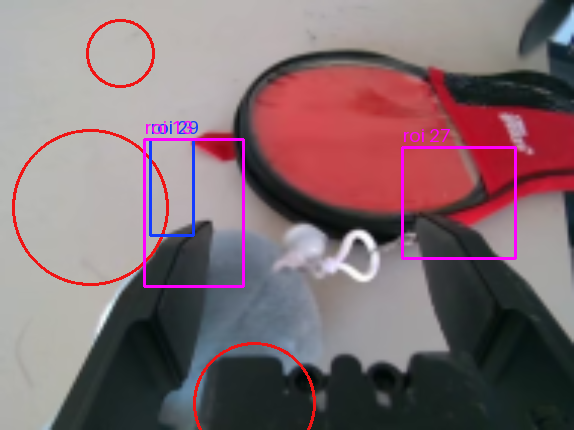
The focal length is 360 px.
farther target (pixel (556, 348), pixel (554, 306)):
pixel (554, 306)
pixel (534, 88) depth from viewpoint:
12.0 inches
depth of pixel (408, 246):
9.1 inches
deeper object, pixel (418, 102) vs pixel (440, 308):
pixel (418, 102)
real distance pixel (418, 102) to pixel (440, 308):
9.6 inches
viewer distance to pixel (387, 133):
10.8 inches
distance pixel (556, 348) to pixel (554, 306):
7.5 inches
